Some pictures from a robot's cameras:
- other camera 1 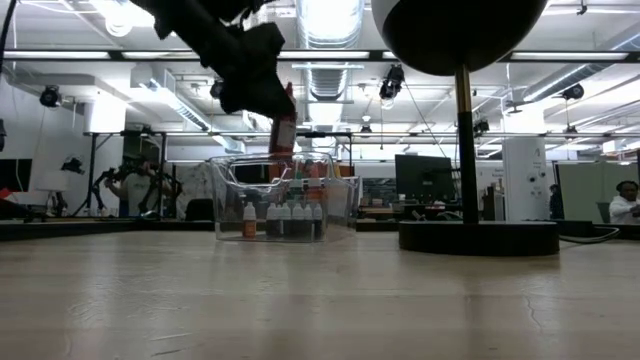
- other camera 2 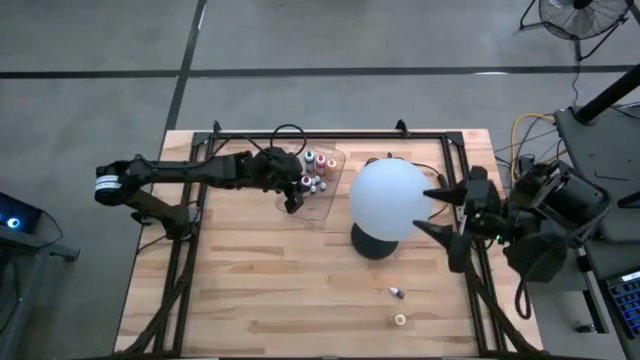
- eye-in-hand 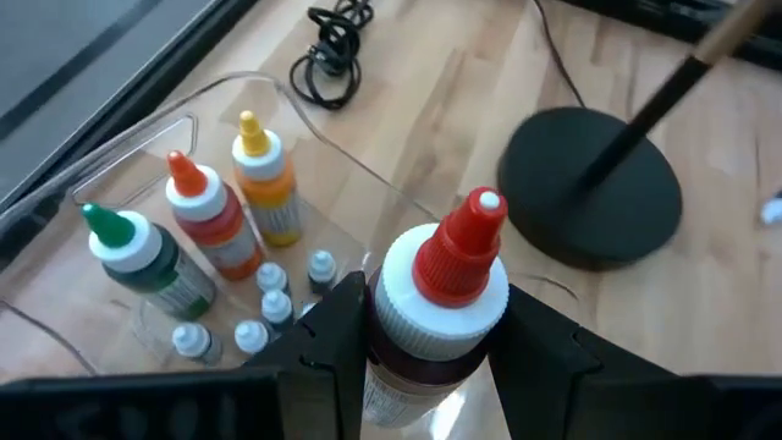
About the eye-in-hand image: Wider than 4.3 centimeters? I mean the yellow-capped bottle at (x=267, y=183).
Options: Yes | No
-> No
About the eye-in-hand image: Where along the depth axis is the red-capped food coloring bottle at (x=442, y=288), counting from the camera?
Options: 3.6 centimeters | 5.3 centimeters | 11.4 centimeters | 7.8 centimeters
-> 7.8 centimeters
